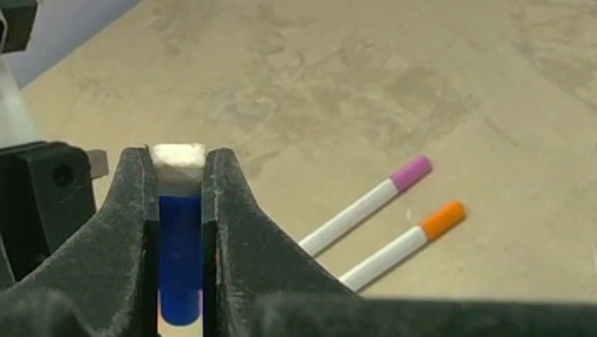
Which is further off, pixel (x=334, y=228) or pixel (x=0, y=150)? pixel (x=334, y=228)
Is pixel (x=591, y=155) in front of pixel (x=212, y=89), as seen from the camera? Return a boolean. true
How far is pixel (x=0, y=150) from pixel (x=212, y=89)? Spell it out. seventeen inches
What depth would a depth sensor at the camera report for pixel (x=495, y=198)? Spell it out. twenty inches
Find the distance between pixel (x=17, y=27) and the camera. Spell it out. nine inches
